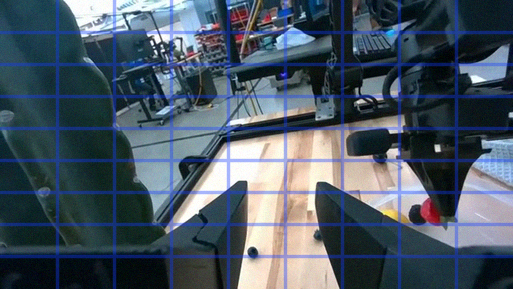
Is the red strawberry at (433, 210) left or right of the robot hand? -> right
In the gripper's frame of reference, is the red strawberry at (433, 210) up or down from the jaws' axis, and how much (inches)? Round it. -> down 5
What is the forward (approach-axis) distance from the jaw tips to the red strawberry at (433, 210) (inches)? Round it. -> 7
